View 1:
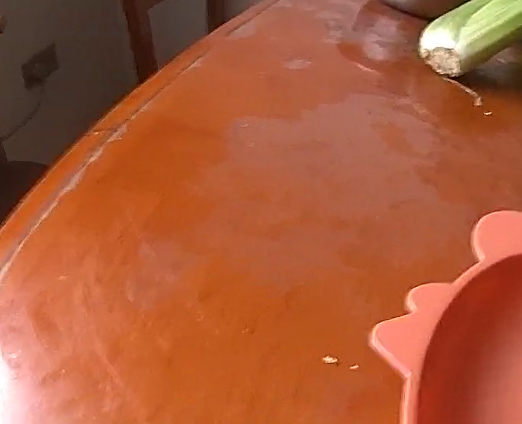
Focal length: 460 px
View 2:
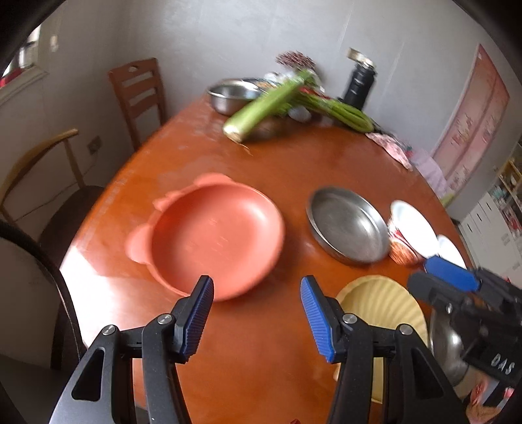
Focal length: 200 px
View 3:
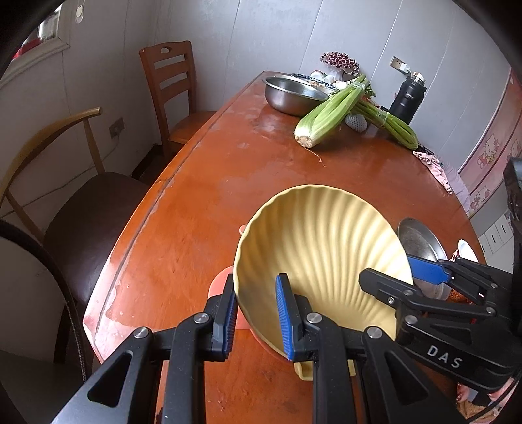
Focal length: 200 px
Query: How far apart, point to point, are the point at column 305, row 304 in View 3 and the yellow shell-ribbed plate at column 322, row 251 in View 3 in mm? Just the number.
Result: 63
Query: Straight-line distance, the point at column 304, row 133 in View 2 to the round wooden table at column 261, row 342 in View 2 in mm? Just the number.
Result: 478
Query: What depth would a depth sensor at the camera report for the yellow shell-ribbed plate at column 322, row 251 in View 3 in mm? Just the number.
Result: 148
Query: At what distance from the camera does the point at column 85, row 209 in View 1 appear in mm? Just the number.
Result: 200
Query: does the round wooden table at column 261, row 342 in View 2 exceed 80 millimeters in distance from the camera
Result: Yes
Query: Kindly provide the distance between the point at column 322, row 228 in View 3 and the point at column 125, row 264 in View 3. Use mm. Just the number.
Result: 174
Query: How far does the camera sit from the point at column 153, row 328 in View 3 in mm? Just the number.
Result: 128
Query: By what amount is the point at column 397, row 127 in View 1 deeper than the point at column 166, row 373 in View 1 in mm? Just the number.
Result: 115
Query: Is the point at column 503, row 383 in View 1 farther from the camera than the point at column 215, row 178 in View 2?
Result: No
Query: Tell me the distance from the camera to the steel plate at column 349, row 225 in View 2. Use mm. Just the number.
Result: 281
